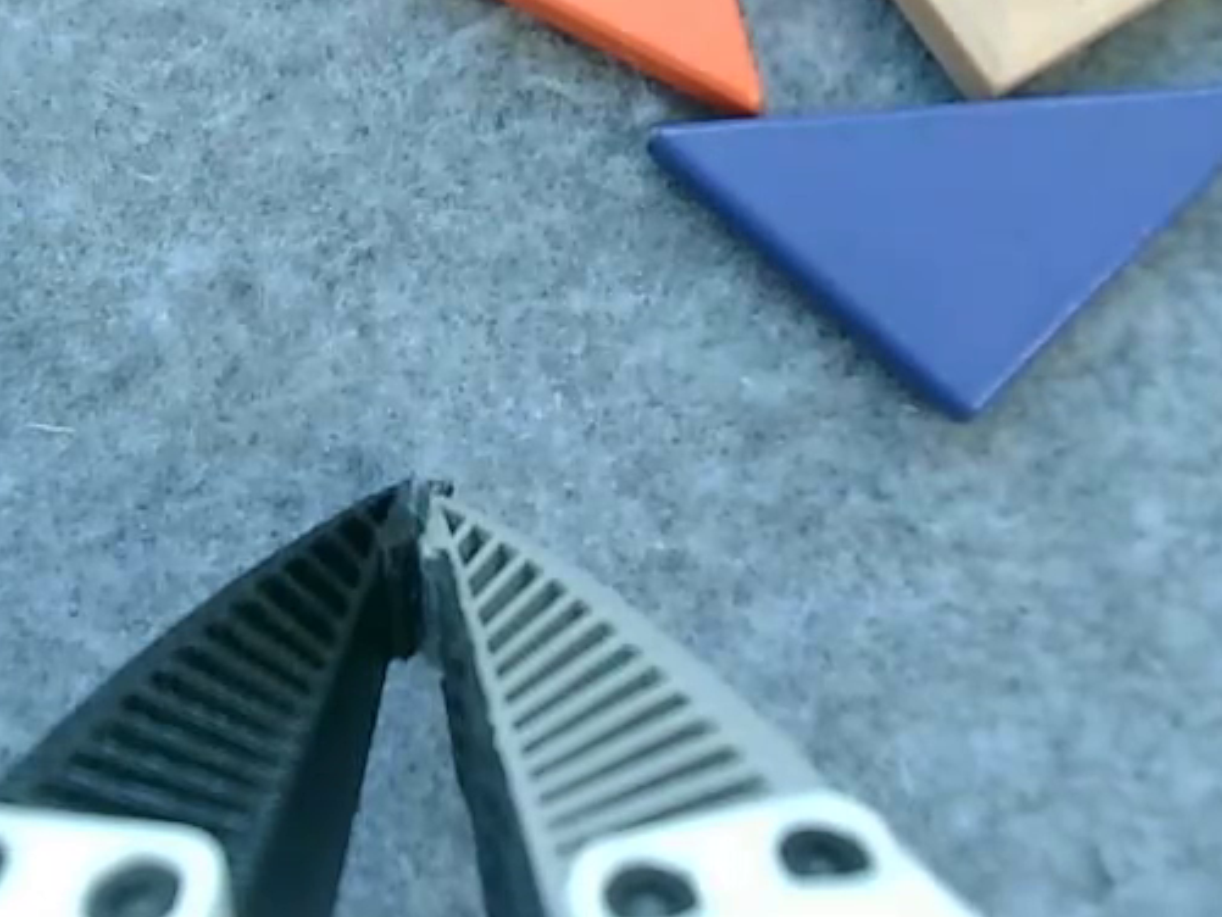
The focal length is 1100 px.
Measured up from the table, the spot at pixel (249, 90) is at 0 inches.
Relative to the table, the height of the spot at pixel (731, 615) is 0 inches.
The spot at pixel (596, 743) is 2 inches above the table.
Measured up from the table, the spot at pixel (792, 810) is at 2 inches.
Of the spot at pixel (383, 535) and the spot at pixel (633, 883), the spot at pixel (633, 883) is higher.
